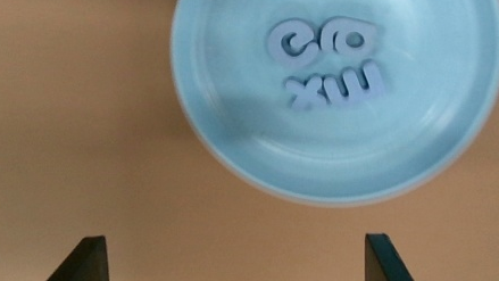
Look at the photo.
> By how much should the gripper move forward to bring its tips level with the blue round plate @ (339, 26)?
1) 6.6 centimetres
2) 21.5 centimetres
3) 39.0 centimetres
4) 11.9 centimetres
4
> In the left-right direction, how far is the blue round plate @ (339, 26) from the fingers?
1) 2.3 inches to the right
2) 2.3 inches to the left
1
